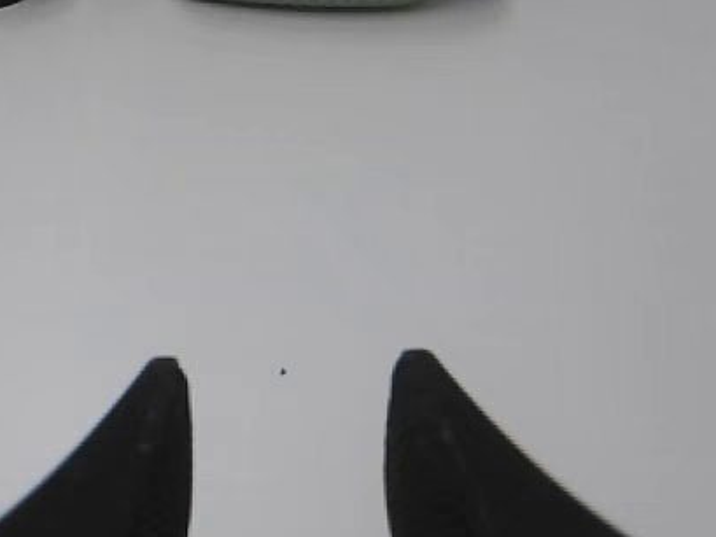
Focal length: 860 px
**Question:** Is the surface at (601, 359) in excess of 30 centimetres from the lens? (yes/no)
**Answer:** Yes

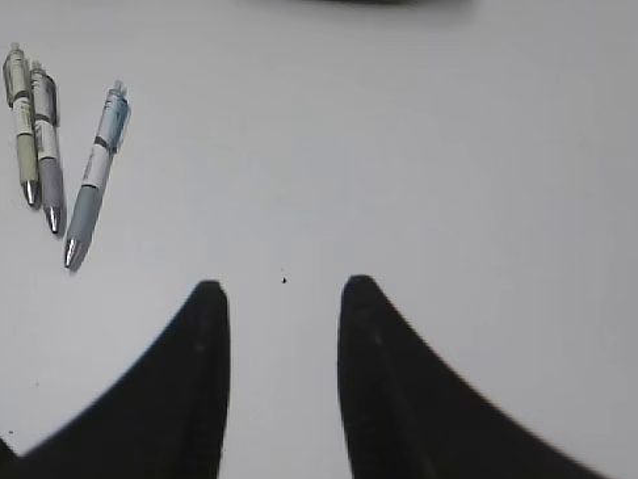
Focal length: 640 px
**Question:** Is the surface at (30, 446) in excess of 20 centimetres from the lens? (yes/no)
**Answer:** Yes

